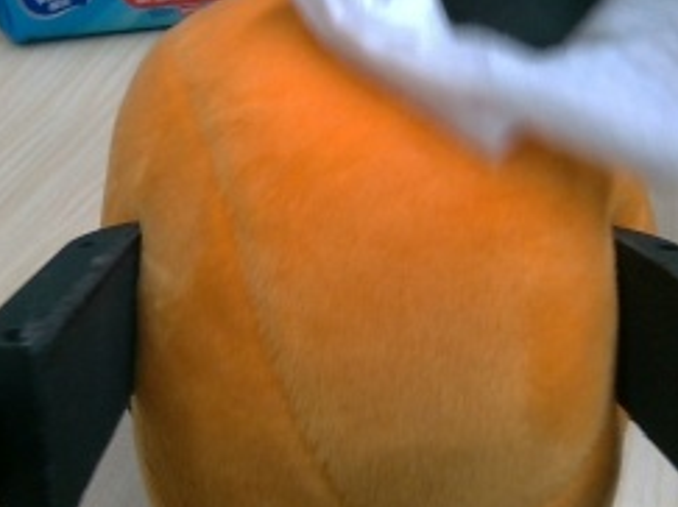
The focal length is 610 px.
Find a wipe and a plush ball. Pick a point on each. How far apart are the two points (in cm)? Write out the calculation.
Wipe: pixel (601, 93), depth ≈ 8.0 cm
Plush ball: pixel (375, 408), depth ≈ 7.5 cm
Gap in the image plane ≈ 5.1 cm
Depth gap = 8.0 - 7.5 = 0.5 cm
Total distance = √(gap in the image plane² + depth gap²) = √(5.1² + 0.5²) = 5.1 cm
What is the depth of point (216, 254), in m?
0.073
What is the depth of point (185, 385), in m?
0.075
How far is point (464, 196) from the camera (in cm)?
8.2
